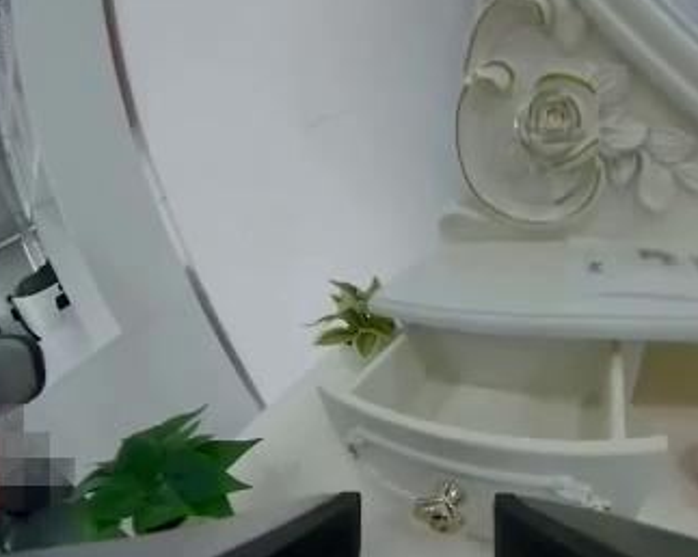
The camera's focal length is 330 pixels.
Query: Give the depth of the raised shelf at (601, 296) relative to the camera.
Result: It's about 14.1 cm away.
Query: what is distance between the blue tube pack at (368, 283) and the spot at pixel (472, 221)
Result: I don't see the blue tube pack anywhere in the frame.
